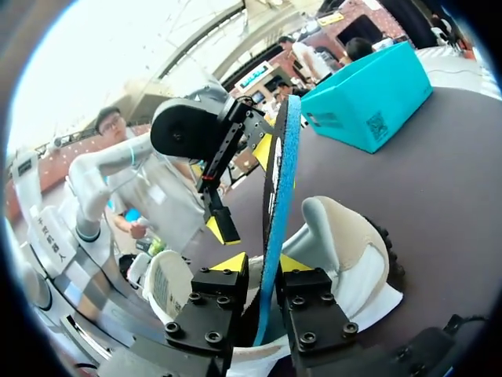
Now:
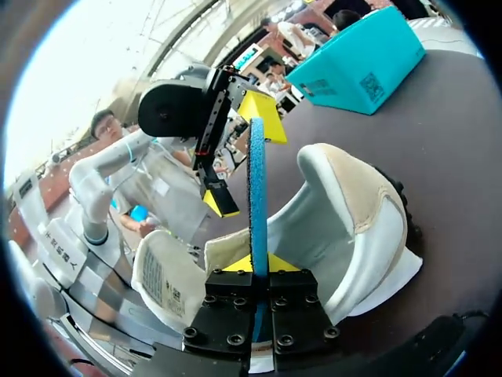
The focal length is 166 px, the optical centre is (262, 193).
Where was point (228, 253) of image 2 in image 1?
hidden
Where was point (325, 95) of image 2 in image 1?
[330, 127]
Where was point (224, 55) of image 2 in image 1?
[235, 69]
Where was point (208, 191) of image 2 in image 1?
[212, 217]
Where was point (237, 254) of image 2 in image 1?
hidden
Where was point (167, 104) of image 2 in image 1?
[182, 126]
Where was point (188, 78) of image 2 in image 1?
[204, 100]
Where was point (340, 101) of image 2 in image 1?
[344, 136]
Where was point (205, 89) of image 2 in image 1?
[221, 117]
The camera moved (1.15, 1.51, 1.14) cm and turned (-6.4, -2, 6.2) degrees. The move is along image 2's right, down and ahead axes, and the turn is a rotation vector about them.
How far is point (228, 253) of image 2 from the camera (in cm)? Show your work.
In image 1: hidden, so can't triangulate
Depth by eye ≈ 13.3 cm
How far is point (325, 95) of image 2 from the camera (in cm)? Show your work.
In image 1: (330, 127)
Lens distortion: too large to triangulate
Depth by eye ≈ 34.2 cm
